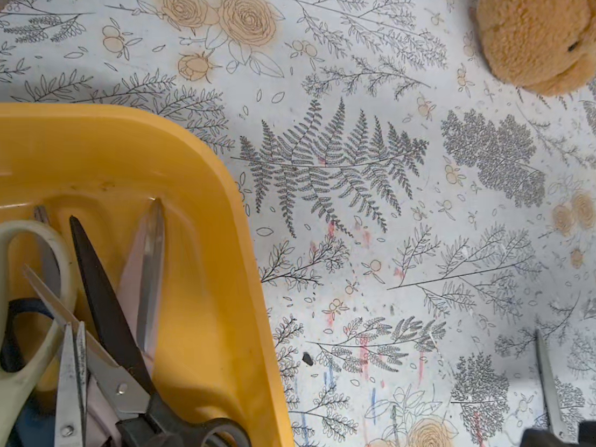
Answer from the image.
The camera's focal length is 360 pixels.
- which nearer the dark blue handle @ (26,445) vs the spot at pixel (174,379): The dark blue handle @ (26,445).
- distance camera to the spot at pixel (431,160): 29.7 centimeters.
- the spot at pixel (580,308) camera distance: 31.7 centimeters.
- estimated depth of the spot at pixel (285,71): 27.2 centimeters.
